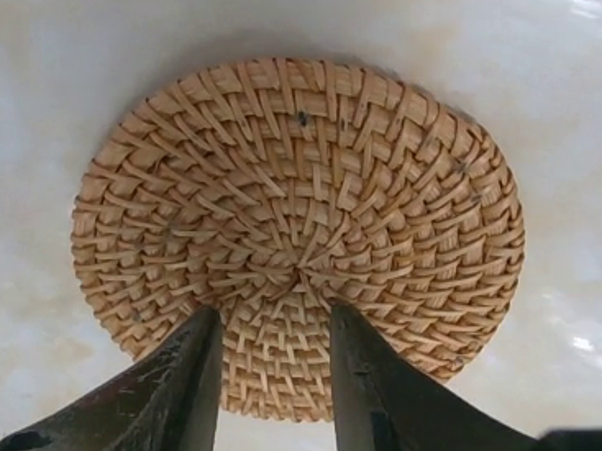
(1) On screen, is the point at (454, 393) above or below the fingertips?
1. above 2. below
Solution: 2. below
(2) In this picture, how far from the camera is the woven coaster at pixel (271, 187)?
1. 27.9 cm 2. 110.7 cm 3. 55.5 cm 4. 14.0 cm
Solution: 4. 14.0 cm
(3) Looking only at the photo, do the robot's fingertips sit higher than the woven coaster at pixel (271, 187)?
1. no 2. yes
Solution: 1. no
